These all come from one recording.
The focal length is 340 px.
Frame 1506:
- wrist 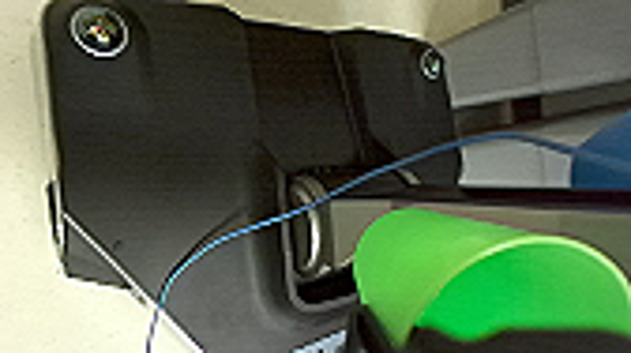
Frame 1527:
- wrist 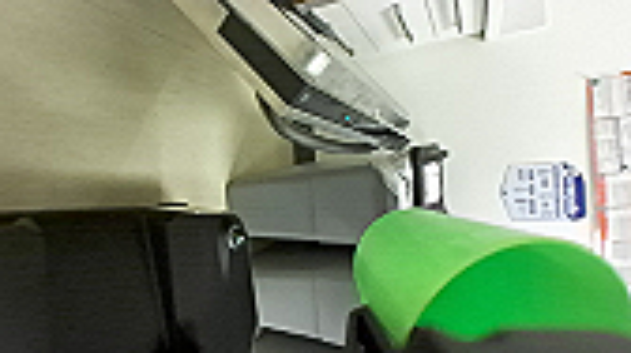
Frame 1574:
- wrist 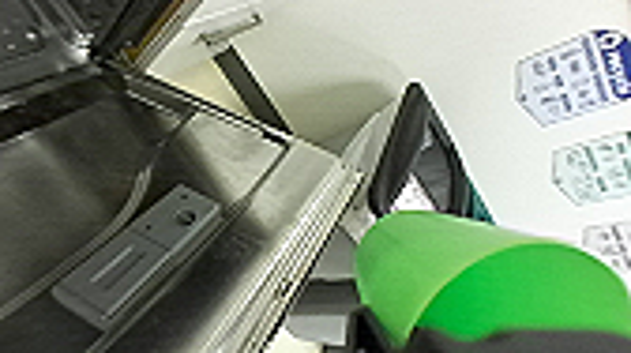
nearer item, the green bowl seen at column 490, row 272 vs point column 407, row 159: The green bowl seen at column 490, row 272.
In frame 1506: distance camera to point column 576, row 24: 0.706 m.
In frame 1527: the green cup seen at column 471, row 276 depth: 0.193 m.
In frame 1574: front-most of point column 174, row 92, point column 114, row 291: Point column 114, row 291.
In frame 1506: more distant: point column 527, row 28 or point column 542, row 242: Point column 527, row 28.
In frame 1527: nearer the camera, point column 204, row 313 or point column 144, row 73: Point column 204, row 313.
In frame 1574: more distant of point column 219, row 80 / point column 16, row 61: Point column 219, row 80.
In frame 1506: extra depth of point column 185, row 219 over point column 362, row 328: 0.271 m.
